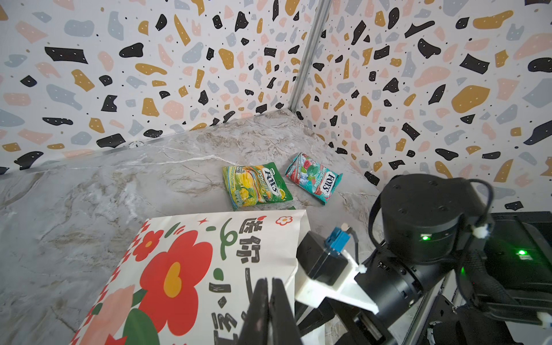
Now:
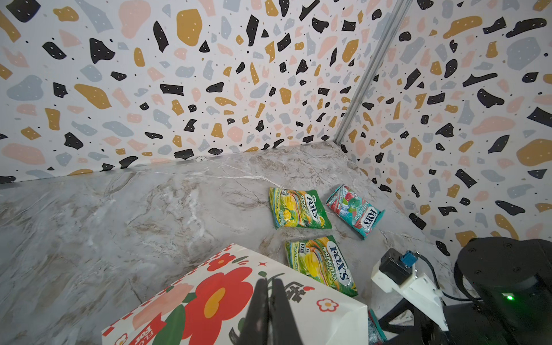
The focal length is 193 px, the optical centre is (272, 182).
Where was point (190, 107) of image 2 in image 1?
[102, 79]
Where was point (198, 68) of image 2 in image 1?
[99, 22]
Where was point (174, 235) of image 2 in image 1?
[109, 241]
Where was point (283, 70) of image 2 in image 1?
[218, 25]
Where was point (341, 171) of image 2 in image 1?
[298, 139]
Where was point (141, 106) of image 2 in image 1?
[23, 81]
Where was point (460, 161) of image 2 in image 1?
[405, 115]
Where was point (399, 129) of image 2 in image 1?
[350, 89]
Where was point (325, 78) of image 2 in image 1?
[269, 35]
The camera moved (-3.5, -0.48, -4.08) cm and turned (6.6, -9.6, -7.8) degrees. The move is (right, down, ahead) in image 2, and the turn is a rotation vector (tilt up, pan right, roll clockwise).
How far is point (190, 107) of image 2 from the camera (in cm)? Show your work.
Match in image 1: (102, 79)
Lens distortion: small, but non-square pixels can throw off triangulation
Depth ~ 53.6 cm
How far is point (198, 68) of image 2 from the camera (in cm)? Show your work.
Match in image 1: (99, 22)
Lens distortion: small, but non-square pixels can throw off triangulation
Depth ~ 48.1 cm
